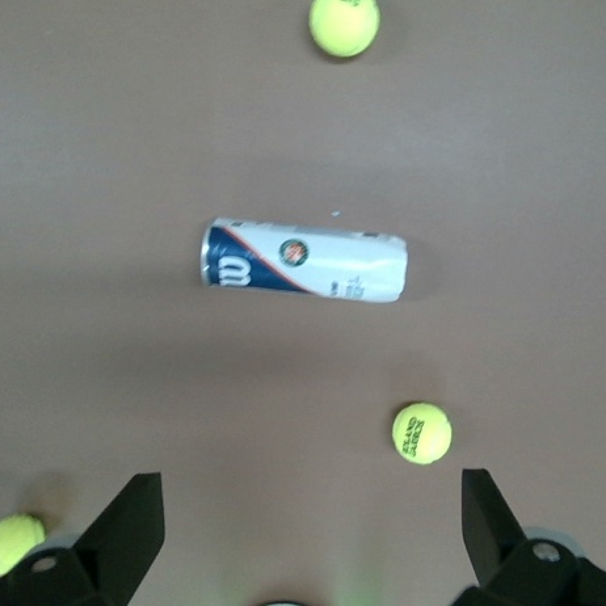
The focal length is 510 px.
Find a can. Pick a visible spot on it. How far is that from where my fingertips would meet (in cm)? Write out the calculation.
Where the fingertips would meet: pixel (313, 478), depth: about 16.4 cm
Can: pixel (312, 261), depth: about 52.2 cm
Forward = object depth - fingertip depth = 52.2 - 16.4 = 35.8 cm
Right of the fingertips: about -2.4 cm
Down from the fingertips: about -9.2 cm
Total distance = sqrt(forward^2 + right^2 + down^2) = sqrt(35.8^2 + (-2.4)^2 + (-9.2)^2) = 37.0 cm
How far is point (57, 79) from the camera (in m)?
0.553
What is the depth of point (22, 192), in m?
0.575
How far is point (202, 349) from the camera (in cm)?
61.3
